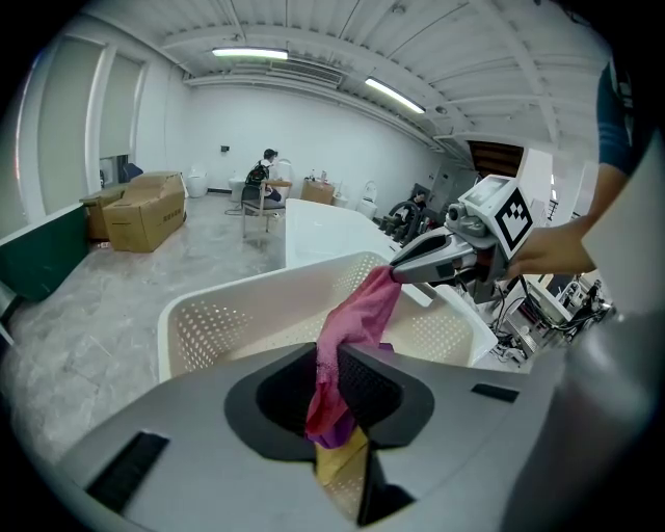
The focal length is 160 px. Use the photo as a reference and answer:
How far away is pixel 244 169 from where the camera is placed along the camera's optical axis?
10.382 feet

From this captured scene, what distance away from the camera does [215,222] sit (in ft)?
6.132

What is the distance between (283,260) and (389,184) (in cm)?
402.8

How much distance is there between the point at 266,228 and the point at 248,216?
25.78 inches

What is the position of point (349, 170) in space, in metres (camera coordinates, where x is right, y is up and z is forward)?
(0.473, 2.460, 3.712)

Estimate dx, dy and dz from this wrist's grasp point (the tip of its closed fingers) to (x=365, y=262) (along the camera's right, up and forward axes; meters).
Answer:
(0.065, 0.060, 0.223)

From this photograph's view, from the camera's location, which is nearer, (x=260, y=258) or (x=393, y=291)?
(x=393, y=291)

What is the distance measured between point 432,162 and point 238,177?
5503 mm

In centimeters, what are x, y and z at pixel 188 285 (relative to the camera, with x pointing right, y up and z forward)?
(-107.8, -15.2, 93.9)

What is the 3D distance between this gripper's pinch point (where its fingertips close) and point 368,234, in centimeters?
117.1

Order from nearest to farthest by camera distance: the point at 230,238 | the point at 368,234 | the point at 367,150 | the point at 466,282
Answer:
the point at 466,282, the point at 368,234, the point at 230,238, the point at 367,150

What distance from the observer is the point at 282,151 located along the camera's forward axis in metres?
3.131

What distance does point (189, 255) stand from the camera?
119.7cm

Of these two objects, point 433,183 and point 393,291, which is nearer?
point 393,291

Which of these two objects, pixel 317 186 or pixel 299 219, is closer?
pixel 299 219

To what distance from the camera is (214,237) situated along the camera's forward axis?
5.130ft

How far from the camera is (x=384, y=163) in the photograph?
147.44 inches

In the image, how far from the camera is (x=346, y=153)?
11.295 ft

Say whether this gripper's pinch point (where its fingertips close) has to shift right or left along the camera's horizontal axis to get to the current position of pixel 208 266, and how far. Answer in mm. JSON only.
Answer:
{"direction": "left", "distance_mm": 1082}

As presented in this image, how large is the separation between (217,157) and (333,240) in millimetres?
3810

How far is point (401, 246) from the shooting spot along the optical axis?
97.2 centimetres

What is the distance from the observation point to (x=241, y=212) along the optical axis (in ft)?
8.024

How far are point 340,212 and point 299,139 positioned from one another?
9.880ft

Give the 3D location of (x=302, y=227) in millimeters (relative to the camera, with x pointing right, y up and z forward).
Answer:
(-263, 352, 1407)

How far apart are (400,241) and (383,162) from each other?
3.889m

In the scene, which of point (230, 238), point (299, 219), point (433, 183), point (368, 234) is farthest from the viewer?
point (433, 183)
